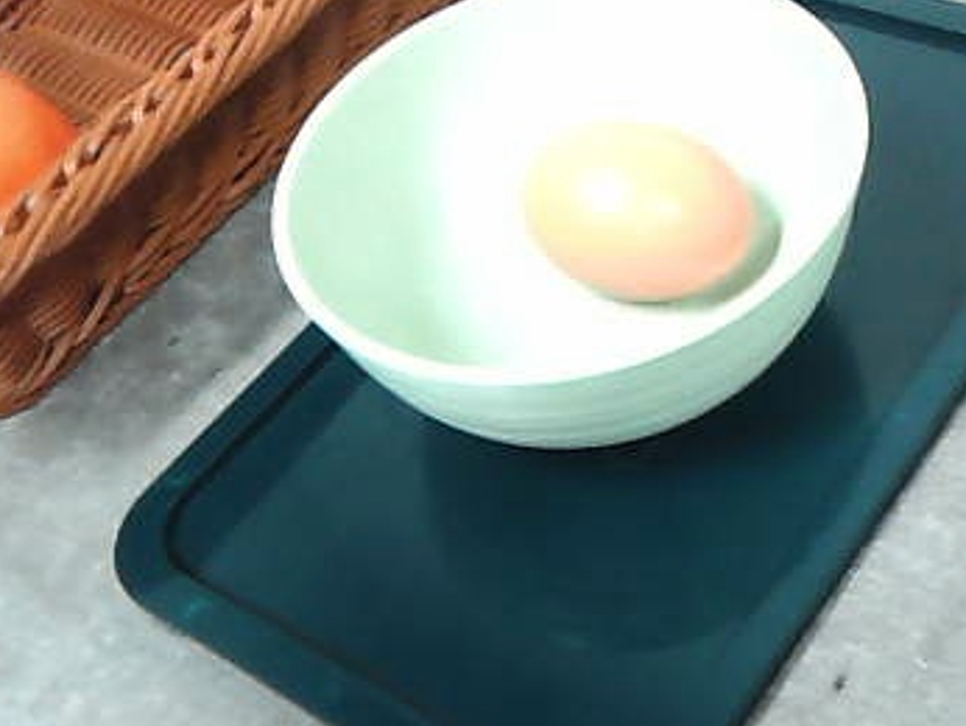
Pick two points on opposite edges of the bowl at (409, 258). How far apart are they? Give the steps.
Real size ≈ 12.9 cm
Opposite edges: (275, 205), (852, 205)
Apparent size = 852 - 275 = 577 px
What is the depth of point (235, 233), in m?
0.38
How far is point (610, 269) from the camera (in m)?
0.31
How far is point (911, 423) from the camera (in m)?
0.29
